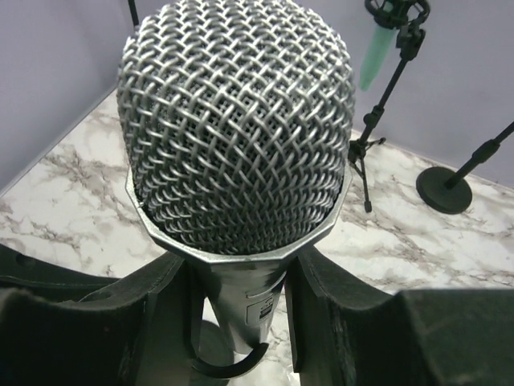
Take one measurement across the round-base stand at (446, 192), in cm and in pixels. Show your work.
Physical span ≈ 11.0 cm
Edge pixels: (420, 173), (467, 208)
Apparent span = √((467 − 420)² + (208 − 173)²) = 59 px
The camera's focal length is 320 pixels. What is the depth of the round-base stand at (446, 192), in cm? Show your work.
Distance = focal length × physical span / apparent span = 320 × 11.0 / 59 = 59.7 cm
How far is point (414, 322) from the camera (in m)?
0.032
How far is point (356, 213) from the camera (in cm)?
60.0
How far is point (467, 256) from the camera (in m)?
0.571
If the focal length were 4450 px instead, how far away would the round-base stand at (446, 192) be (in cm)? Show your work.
Distance = focal length × physical span / apparent span = 4450 × 11.0 / 59 = 829.7 cm
